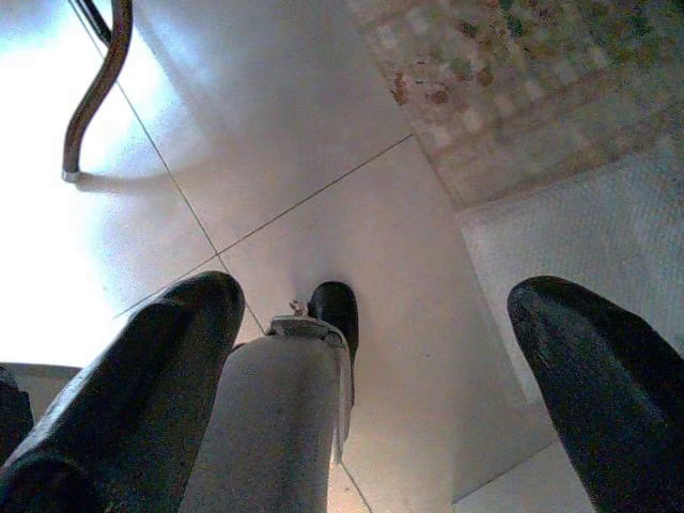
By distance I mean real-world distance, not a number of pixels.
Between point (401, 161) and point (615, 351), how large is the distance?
0.585 m

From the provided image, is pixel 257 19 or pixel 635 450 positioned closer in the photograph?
pixel 635 450

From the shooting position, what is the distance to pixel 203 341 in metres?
0.079

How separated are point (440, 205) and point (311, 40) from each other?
0.313m

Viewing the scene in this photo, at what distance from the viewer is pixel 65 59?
64.9 centimetres

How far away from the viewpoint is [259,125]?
0.634 metres

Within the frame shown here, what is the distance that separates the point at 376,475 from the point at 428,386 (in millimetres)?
151

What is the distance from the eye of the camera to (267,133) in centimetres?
63.3

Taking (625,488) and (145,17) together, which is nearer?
(625,488)

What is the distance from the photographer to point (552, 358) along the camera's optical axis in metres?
0.085

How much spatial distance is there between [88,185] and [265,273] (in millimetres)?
299

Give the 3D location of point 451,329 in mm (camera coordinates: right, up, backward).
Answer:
(160, -114, -624)

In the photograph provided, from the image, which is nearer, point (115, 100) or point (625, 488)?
point (625, 488)

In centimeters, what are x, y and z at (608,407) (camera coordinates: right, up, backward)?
(4.3, -2.5, -6.9)

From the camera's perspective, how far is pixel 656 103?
2.042 feet

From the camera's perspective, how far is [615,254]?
24.05 inches

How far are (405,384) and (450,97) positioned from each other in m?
0.427

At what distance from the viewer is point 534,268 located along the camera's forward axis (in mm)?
618

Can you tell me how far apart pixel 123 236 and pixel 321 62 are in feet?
1.286

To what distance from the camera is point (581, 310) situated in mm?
77

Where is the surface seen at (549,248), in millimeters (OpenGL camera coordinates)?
(301, 4, -618)
